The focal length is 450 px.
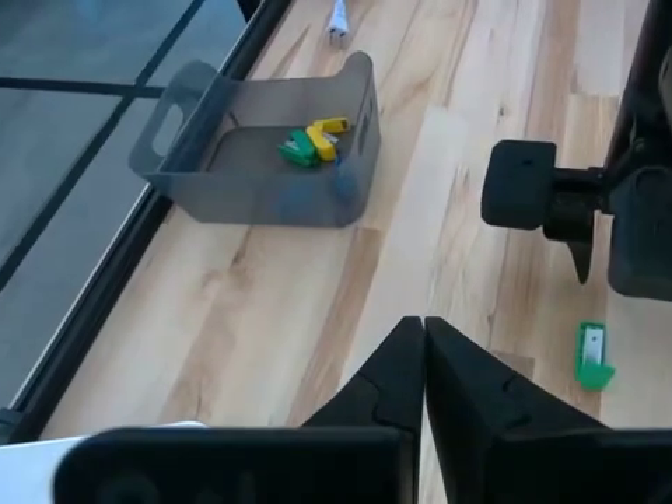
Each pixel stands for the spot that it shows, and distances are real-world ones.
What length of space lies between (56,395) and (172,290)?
0.395ft

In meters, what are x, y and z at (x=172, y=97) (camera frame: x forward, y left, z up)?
(0.440, 0.151, 0.144)

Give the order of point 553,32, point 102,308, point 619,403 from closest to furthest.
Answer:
point 619,403 → point 102,308 → point 553,32

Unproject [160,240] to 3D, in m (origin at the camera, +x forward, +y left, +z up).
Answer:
(0.453, 0.167, 0.011)

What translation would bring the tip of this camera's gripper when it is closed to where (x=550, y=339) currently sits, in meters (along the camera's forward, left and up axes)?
(0.196, -0.129, -0.041)

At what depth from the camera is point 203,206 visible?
418 millimetres

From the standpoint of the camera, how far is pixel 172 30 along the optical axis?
7.720 ft

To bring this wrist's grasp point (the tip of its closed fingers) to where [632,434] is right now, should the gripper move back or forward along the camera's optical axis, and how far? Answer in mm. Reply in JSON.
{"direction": "back", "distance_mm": 75}

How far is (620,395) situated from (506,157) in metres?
0.171

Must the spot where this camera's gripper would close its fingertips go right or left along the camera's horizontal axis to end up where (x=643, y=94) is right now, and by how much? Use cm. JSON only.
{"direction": "right", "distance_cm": 11.7}

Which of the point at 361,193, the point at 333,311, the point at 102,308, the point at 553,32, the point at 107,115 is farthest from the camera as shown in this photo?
the point at 107,115

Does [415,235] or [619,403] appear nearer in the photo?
[619,403]

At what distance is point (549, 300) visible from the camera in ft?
1.043

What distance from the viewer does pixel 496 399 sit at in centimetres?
6.4

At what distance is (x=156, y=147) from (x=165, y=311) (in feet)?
0.486

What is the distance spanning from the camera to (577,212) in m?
0.250

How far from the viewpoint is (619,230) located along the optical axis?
0.204 metres

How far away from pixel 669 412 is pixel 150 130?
453mm

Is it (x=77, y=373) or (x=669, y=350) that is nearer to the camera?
(x=669, y=350)

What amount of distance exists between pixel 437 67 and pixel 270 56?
207 mm

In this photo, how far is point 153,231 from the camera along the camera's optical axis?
0.457 metres

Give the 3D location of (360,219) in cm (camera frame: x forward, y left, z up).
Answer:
(40.1, -2.2, 2.9)

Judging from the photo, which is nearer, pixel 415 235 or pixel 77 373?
pixel 415 235

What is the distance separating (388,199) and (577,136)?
0.581ft

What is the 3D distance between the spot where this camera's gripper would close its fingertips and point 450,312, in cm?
23.7

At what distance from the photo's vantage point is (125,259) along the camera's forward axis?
1.430 ft

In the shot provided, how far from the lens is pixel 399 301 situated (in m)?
0.351
